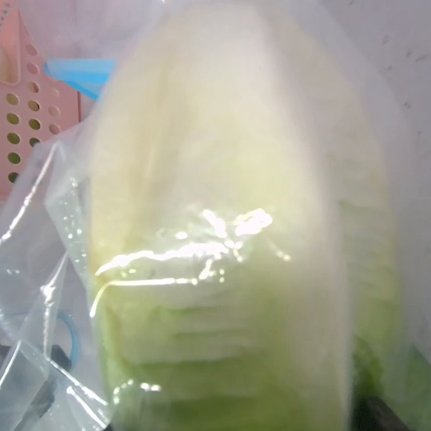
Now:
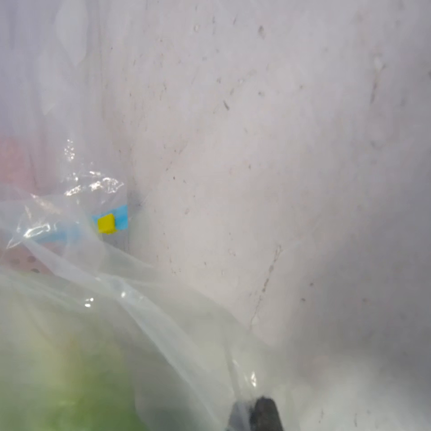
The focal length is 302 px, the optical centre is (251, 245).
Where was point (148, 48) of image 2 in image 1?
out of view
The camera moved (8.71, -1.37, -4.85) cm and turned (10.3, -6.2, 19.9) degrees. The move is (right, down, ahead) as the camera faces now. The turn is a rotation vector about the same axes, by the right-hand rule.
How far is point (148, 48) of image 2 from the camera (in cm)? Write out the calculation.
In image 1: out of view, so can't triangulate
Depth by eye: about 16.7 cm
